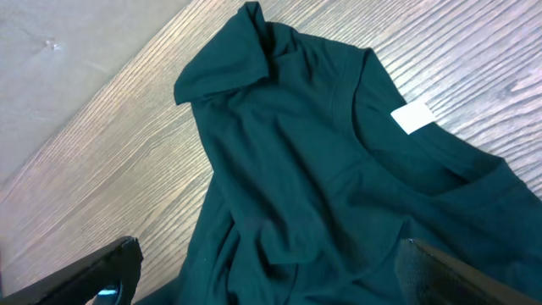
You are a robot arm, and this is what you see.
Describe the small white tag's position with the gripper's fingertips as the reference point: three values x, y, z in inches, camera axes x right, y up, z backward.

(6.0, 2.8, -7.6)

